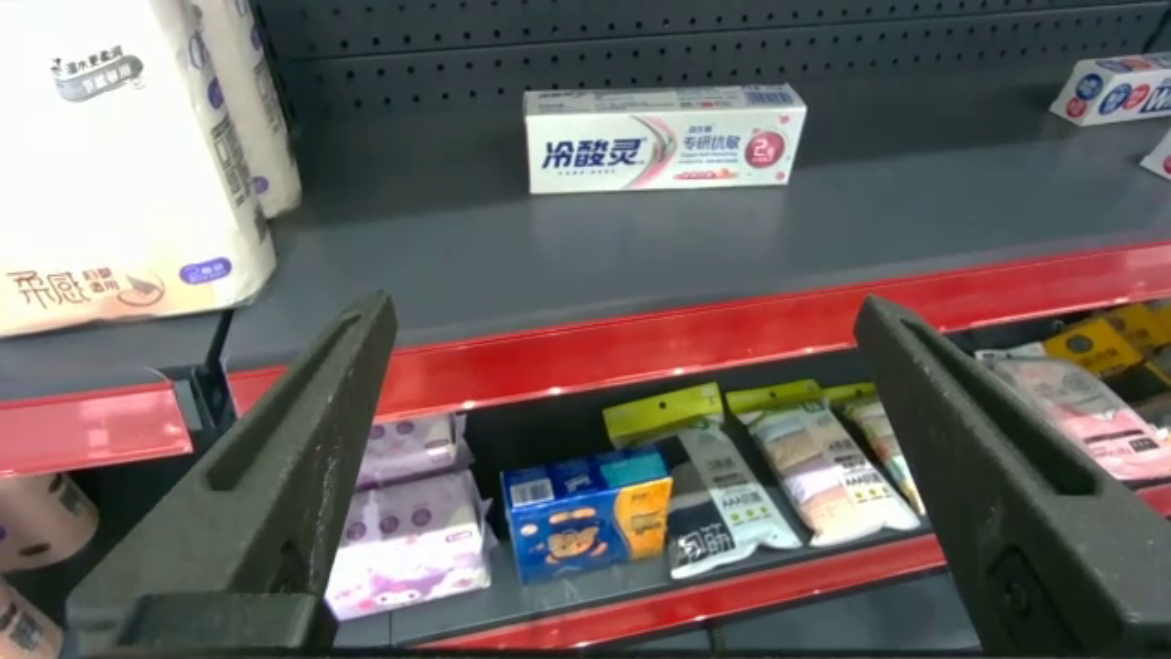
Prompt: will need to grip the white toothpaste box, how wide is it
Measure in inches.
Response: approximately 2.7 inches

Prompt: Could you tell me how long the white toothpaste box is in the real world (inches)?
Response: approximately 7.6 inches

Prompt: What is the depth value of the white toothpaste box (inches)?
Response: approximately 16.3 inches

